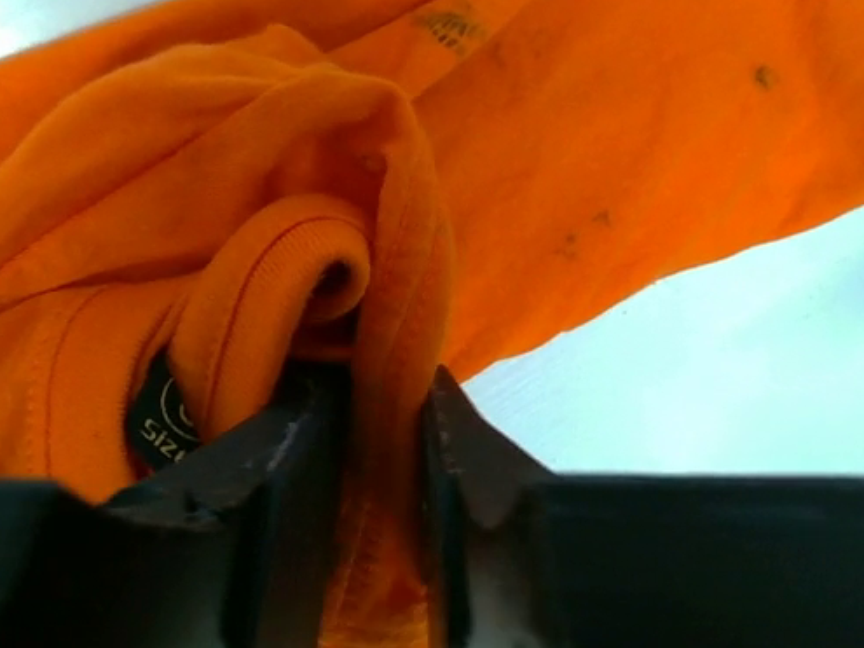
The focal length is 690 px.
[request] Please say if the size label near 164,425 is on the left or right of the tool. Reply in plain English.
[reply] Looks like left.
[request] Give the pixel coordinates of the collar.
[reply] 287,266
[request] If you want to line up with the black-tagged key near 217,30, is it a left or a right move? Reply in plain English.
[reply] I don't see the black-tagged key anywhere in the frame.
